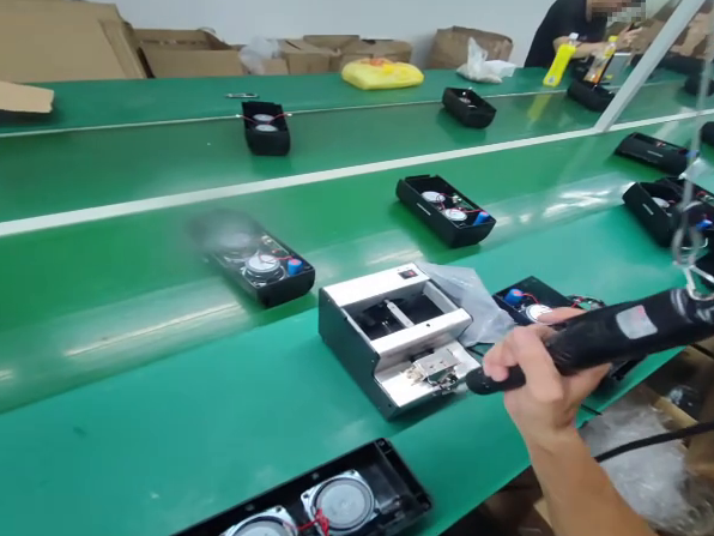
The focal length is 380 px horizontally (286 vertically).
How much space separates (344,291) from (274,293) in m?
0.188

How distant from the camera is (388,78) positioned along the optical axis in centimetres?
141.5

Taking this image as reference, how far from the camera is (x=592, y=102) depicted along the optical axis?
164.3cm

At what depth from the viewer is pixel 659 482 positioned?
0.691m

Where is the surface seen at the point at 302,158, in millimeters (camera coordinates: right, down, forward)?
(-131, -360, 1047)

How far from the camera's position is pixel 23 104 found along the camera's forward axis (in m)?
0.955

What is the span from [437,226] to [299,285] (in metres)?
0.318

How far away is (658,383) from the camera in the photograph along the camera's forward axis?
0.918 metres

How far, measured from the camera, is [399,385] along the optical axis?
390 mm

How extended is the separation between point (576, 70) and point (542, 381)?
7.788 ft

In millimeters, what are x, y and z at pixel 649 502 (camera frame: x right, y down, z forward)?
(637, 672, 666)

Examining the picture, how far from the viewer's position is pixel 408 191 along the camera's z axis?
788 mm

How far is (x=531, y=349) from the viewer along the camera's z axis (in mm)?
236

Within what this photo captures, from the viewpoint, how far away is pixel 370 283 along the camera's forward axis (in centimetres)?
42.6

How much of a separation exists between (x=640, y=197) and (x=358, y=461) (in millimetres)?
957

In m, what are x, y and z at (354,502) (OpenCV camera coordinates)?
(-0.004, 0.291, 0.315)
